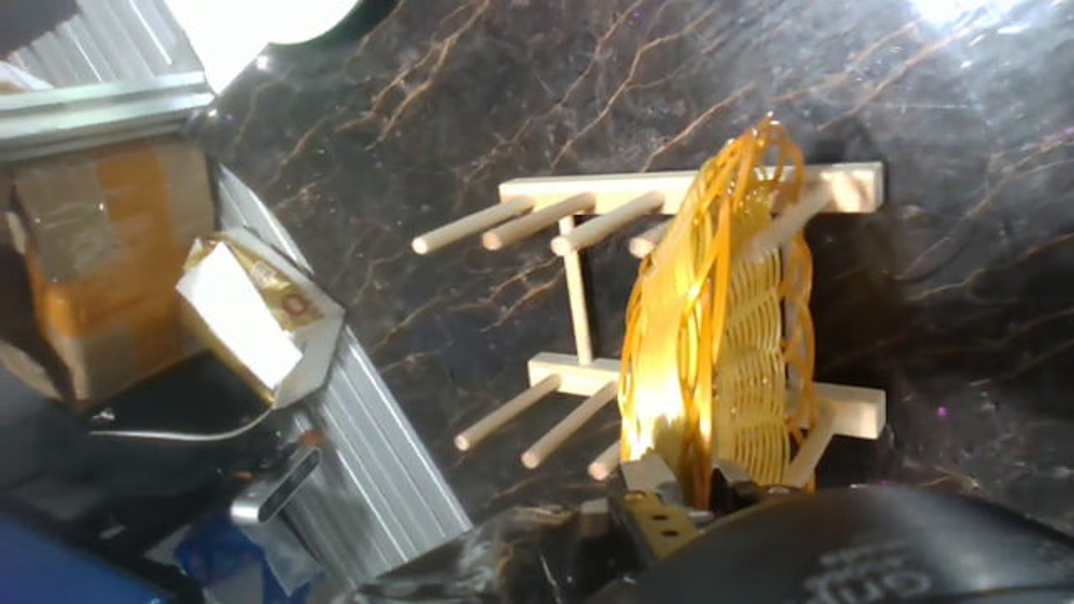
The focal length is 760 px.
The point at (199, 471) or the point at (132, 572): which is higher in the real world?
The point at (132, 572)
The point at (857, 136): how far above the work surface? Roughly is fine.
~0 inches
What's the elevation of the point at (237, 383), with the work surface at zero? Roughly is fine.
~2 inches
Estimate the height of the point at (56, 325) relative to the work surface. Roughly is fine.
~5 inches
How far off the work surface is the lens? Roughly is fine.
~15 inches
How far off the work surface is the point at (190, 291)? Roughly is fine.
~2 inches
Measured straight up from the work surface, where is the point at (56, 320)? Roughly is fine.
~5 inches
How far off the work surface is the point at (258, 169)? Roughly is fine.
~0 inches
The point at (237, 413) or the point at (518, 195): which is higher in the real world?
The point at (237, 413)
